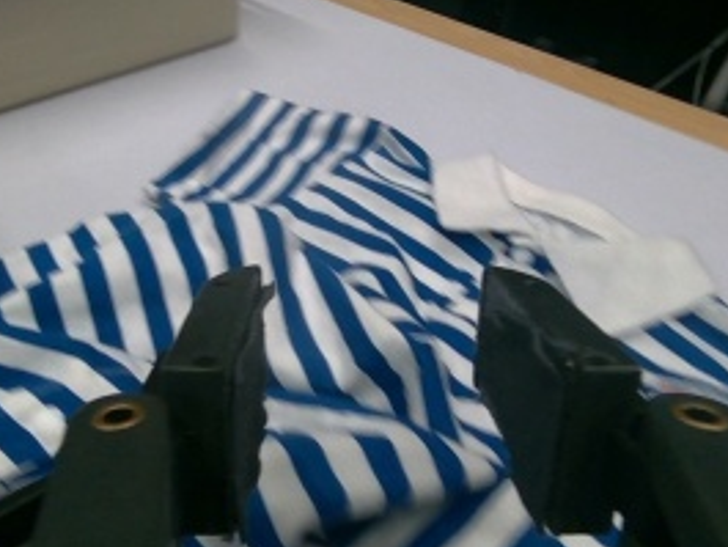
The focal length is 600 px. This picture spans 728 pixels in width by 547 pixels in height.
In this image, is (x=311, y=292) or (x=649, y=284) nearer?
(x=311, y=292)

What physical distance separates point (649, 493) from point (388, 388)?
0.484ft

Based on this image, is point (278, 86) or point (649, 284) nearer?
point (649, 284)

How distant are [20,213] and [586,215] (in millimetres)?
278

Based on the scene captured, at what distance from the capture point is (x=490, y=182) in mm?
314

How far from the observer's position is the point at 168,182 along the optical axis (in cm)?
30.1

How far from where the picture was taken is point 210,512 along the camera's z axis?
0.240 feet

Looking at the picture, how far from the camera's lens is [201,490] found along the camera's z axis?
0.072 meters

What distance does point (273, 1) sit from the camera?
1.665 ft

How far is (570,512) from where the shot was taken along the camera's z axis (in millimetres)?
78

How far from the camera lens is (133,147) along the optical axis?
0.328 m

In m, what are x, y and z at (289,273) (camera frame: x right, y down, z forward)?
(-0.030, 0.000, 0.237)

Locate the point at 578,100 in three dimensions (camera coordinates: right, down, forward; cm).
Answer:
(14.7, -11.9, 42.3)

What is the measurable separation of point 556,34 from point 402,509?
177.7 centimetres

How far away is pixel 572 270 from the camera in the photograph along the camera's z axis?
0.265 metres

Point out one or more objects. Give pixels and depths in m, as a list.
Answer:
- striped cloth [358, 240]: 0.283 m

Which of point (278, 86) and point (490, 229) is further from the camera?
point (278, 86)

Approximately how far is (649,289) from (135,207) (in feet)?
0.785
